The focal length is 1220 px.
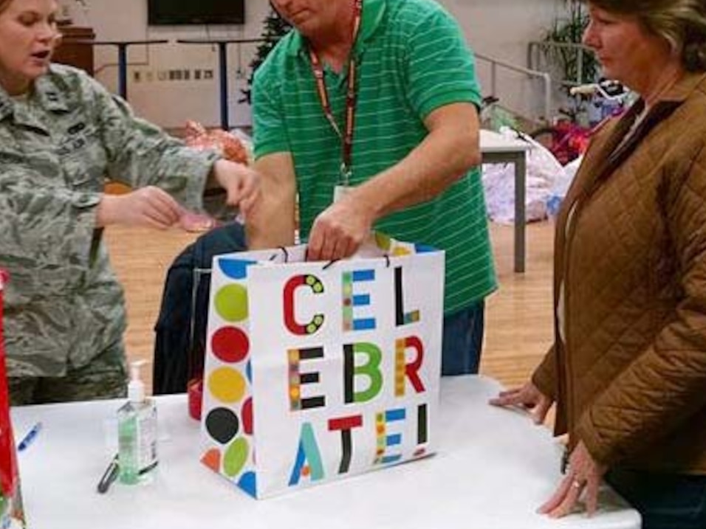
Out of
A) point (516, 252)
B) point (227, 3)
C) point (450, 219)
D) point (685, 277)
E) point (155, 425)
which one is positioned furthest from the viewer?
point (227, 3)

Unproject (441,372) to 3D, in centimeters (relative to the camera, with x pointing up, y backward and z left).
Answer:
(-19, -219, -16)

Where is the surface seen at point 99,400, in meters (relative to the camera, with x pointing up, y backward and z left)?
(-0.24, -2.15, 0.45)

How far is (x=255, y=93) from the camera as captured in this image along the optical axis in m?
2.24

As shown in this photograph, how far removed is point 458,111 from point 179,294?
2.86 feet

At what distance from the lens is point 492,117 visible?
8.59 metres

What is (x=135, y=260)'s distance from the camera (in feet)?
21.3

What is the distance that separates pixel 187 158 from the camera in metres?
2.16

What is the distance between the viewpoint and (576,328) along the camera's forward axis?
169 centimetres

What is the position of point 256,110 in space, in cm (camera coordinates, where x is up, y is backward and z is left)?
(29, -226, 18)

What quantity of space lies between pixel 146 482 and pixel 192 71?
404 inches

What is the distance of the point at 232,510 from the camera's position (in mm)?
1656

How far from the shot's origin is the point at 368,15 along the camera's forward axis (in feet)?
7.00

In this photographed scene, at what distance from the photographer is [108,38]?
11398 mm

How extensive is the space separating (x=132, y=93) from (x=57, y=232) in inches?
389

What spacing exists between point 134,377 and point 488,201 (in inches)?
234

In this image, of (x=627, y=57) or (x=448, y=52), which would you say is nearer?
(x=627, y=57)

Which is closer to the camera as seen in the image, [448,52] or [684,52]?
[684,52]

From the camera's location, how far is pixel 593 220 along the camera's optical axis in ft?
5.31

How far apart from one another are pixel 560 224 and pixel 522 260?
459 cm

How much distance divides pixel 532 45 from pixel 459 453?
1096 centimetres

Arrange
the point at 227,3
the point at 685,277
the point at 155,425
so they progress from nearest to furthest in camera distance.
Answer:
the point at 685,277 → the point at 155,425 → the point at 227,3

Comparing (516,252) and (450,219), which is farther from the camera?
(516,252)
